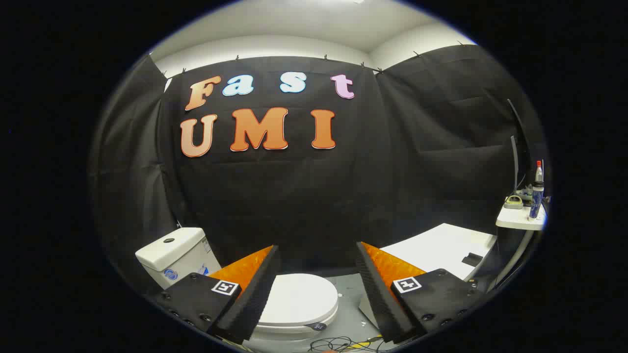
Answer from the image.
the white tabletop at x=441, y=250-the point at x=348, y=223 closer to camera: the white tabletop at x=441, y=250
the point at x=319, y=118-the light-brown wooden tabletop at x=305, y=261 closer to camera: not in the image
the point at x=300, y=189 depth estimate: 44 in
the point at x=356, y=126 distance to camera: 46 in
